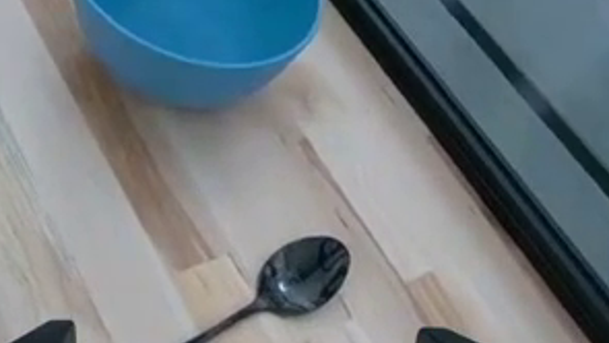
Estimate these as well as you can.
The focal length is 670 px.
the spoon at [302, 277] camera range:
0.360 m
depth to the spot at pixel [85, 234]:
0.344 m
the spot at pixel [418, 220] z-depth:
0.443 m
nearer item, the spot at pixel [601, 135] vs the spot at pixel [79, 333]:
the spot at pixel [79, 333]
estimated depth of the spot at pixel [205, 217]:
0.380 m
